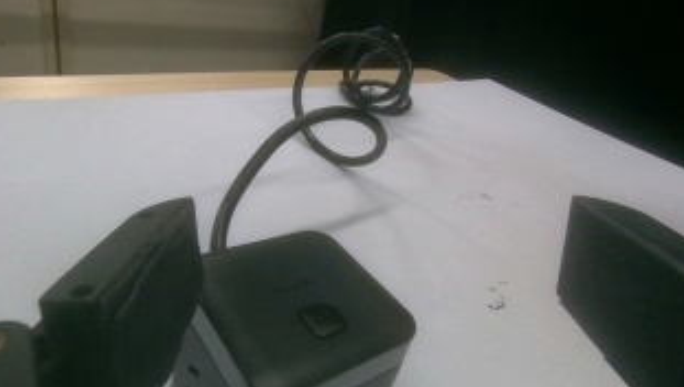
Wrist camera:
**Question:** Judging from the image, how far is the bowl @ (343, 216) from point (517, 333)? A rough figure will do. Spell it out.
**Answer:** Not visible.

